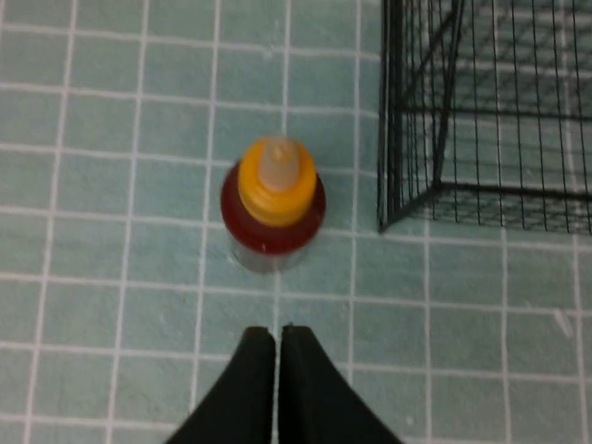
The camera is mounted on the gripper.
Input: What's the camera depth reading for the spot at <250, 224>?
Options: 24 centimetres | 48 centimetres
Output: 24 centimetres
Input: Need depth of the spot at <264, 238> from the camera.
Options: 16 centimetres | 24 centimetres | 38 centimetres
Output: 24 centimetres
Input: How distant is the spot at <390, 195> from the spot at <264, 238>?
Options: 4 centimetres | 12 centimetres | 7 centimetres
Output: 12 centimetres
